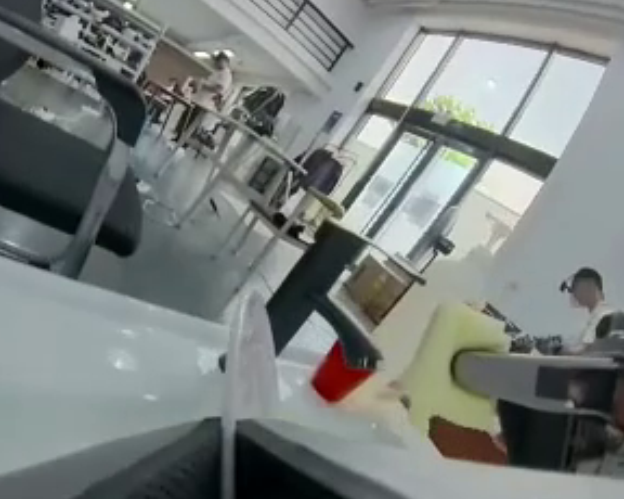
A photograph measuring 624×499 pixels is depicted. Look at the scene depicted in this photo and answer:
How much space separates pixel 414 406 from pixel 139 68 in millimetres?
5961

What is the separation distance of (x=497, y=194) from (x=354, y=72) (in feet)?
10.94

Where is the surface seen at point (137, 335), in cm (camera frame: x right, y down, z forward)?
(-14.9, 7.6, 25.1)

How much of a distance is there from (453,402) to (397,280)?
3576mm

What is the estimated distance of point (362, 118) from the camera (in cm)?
579.1

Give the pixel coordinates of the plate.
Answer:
(237, 387)

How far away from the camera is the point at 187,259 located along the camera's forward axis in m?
1.69

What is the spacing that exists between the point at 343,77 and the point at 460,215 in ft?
11.14

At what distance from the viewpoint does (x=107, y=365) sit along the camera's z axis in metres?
0.20

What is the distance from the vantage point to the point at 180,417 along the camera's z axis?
22.4 cm

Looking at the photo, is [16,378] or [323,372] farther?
[323,372]

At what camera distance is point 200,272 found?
1.69 metres

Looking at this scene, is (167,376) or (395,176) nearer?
(167,376)

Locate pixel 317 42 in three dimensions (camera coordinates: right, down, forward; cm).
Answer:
(25.8, -387.0, 570.5)

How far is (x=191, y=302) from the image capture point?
138.4 centimetres

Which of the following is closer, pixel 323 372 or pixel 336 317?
pixel 336 317

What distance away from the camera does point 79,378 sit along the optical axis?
178 millimetres

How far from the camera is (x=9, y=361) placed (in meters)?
0.14
